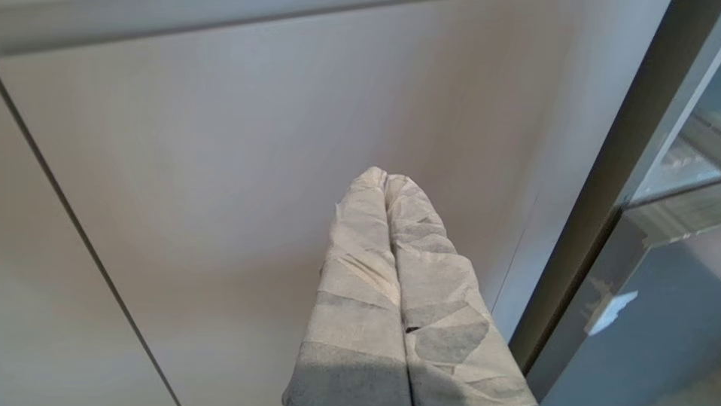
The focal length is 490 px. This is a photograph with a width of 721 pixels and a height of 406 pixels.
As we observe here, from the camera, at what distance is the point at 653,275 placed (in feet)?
1.996

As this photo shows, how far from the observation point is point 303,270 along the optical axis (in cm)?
48.2

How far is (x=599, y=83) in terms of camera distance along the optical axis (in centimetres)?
43.6

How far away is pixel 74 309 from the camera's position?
0.420m

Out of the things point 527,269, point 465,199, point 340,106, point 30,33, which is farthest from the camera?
point 527,269

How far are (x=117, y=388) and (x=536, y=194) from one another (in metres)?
0.503

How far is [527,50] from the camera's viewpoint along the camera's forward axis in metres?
0.383

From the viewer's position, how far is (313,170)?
15.67 inches

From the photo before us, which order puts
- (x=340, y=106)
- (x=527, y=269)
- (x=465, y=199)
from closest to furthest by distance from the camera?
(x=340, y=106), (x=465, y=199), (x=527, y=269)

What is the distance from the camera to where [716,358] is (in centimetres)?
109.3

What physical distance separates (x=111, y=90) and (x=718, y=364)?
139.1 cm

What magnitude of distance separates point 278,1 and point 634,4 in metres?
0.275

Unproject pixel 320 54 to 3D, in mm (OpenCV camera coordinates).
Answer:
(-27, -99, 330)

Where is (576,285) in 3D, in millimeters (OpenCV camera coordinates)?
(301, 115, 693)

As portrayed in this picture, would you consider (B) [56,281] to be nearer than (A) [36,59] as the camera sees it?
No

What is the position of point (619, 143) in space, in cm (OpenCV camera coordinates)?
(27.7, -6.3, 53.7)

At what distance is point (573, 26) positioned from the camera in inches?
15.02

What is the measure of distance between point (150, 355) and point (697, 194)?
647 millimetres

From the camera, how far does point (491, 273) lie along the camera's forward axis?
0.601 metres

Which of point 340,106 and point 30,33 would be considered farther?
point 340,106

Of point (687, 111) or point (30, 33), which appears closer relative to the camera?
point (30, 33)

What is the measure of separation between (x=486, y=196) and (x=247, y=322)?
0.920 feet

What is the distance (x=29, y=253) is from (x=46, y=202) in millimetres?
56
